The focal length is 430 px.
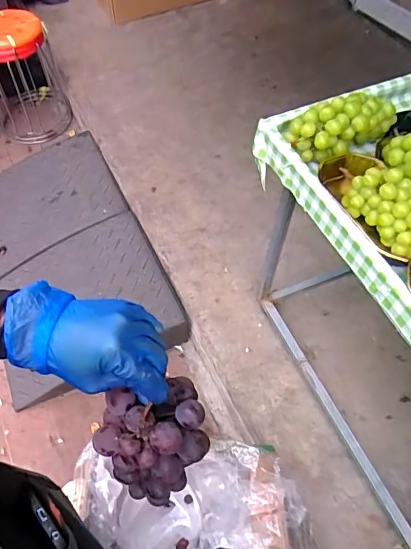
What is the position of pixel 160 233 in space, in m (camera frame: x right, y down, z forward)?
(-0.160, -0.142, 1.484)

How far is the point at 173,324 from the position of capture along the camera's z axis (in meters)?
1.306

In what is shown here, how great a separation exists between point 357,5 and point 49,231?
186.9cm

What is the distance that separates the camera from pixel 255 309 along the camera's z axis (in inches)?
53.01

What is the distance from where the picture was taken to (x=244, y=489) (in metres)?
0.947

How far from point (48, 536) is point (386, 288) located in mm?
524

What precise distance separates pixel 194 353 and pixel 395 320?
864 mm

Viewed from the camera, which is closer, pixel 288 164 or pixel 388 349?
pixel 288 164

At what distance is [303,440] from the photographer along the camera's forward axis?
1171 millimetres

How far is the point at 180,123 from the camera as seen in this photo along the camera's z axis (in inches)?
69.65

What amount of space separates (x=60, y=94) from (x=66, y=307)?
1.931 metres

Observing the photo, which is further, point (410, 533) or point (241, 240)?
point (241, 240)

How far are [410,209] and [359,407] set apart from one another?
71.2cm

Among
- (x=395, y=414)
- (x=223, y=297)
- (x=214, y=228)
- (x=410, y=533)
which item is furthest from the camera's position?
(x=214, y=228)

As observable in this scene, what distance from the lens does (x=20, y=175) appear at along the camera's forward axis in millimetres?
1668

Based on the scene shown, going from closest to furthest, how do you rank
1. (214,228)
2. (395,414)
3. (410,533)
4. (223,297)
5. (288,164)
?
(288,164)
(410,533)
(395,414)
(223,297)
(214,228)

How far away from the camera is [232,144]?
1682 mm

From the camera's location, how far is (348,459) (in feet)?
3.795

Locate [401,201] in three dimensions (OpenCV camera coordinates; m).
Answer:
(0.284, -0.107, 0.672)

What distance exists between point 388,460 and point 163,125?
138.0 cm

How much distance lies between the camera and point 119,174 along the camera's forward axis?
1.627m

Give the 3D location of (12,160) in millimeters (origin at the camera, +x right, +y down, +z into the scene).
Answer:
(-867, -508, 1864)

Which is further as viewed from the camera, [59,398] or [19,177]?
[19,177]
